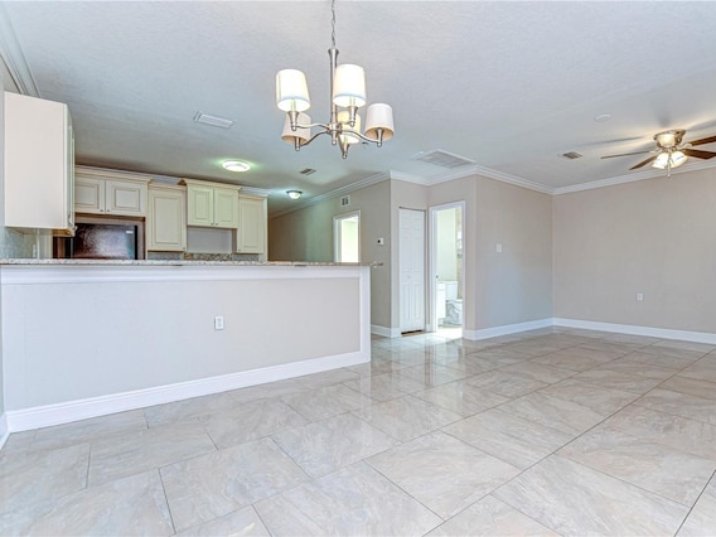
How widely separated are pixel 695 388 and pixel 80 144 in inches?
267

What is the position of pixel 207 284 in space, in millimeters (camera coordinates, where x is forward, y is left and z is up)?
(3166, 1279, -134)

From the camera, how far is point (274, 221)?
366 inches

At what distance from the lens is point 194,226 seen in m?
5.87

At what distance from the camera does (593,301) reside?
6138 millimetres

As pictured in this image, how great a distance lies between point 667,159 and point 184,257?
264 inches

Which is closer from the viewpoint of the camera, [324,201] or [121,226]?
[121,226]

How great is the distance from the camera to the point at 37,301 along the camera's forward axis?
2.55 m

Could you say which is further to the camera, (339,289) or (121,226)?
(121,226)

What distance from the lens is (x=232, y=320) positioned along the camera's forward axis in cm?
328

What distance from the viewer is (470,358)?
14.0ft

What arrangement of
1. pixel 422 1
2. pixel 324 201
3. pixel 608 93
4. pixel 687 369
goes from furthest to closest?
pixel 324 201, pixel 687 369, pixel 608 93, pixel 422 1

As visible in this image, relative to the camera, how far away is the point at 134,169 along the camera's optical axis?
543cm

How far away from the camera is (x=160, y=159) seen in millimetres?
4986

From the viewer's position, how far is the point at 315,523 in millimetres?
1517

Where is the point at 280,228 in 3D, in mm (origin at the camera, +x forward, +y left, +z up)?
(8955, 1870, 967)

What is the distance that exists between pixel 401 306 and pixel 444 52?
3.92 meters

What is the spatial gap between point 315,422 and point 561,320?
5.71 meters

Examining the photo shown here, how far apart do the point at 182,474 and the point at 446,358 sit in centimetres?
309

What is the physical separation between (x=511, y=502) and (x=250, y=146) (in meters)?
4.31

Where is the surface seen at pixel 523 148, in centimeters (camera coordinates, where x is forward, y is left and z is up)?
(445, -206, 149)

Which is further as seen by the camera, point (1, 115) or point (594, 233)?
point (594, 233)

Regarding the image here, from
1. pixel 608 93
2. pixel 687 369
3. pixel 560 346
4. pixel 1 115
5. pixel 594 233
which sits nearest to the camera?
pixel 1 115
